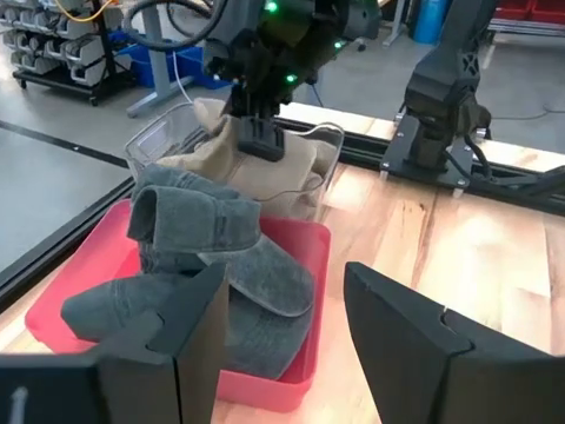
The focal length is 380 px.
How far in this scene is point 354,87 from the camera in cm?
309.3

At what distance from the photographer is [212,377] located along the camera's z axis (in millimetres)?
84

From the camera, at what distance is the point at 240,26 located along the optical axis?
307mm

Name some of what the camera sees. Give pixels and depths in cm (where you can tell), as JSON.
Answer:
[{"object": "grey hats", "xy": [268, 276], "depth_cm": 33.1}, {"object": "clear bin", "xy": [158, 136]}]

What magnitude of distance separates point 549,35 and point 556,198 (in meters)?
4.094

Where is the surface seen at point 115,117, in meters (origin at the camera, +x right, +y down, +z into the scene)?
(-1.208, -0.687, 2.677)

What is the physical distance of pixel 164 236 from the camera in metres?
0.261

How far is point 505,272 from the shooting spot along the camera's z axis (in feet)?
1.520

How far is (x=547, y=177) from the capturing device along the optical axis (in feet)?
1.739

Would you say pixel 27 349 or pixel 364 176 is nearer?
pixel 27 349

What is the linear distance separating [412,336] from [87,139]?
2741 mm

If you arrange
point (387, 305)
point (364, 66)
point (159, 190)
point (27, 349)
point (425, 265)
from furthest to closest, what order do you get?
point (364, 66) → point (425, 265) → point (27, 349) → point (159, 190) → point (387, 305)

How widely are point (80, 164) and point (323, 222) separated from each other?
2127mm

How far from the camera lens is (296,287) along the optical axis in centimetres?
35.3

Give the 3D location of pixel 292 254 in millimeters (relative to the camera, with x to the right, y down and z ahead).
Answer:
(10, 46, 411)

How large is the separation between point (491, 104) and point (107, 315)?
10.441 feet

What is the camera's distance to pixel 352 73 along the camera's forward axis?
3336 millimetres

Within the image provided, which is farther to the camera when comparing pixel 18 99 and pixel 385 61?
pixel 385 61
